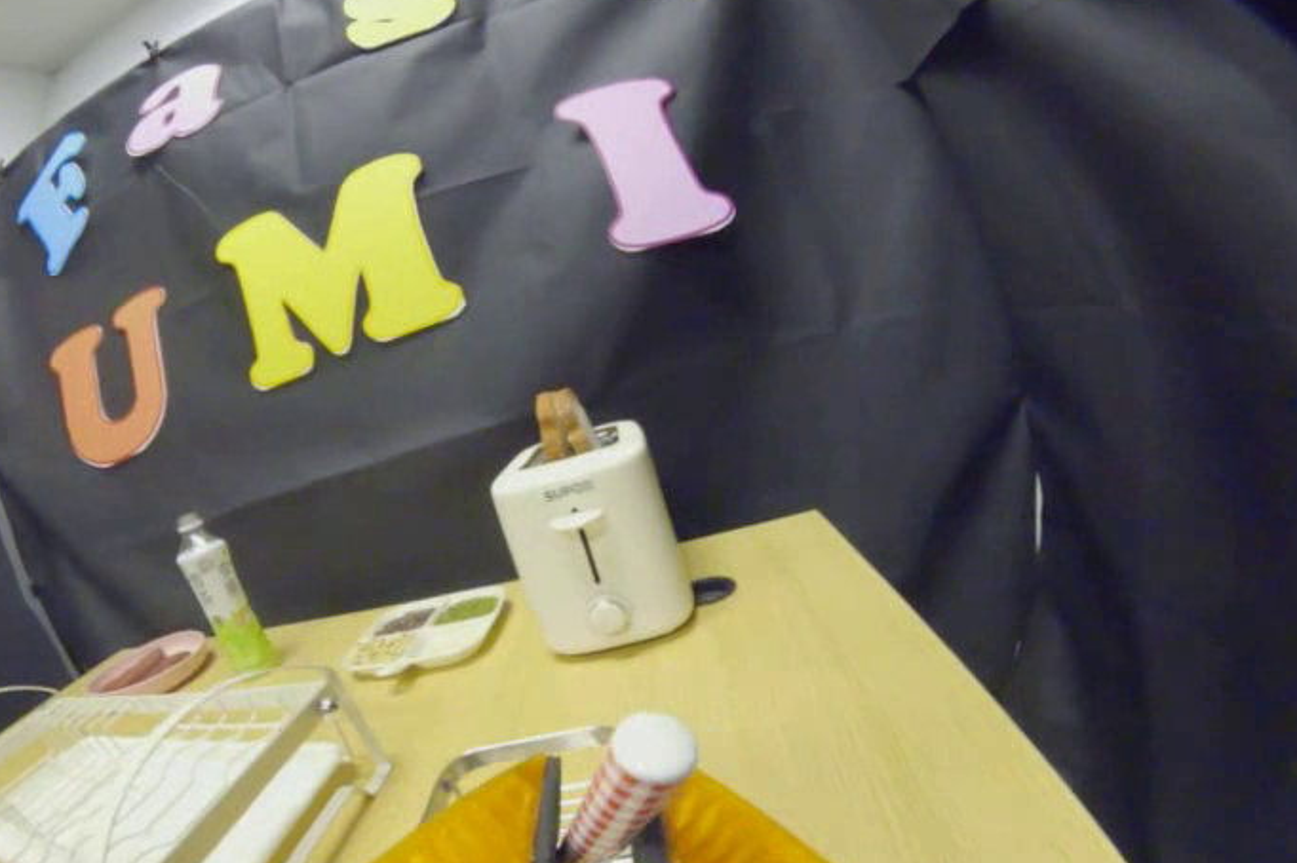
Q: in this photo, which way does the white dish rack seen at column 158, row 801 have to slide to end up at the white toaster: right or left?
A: right
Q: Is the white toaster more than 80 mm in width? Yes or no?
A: yes
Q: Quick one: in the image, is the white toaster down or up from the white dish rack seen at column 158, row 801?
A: up
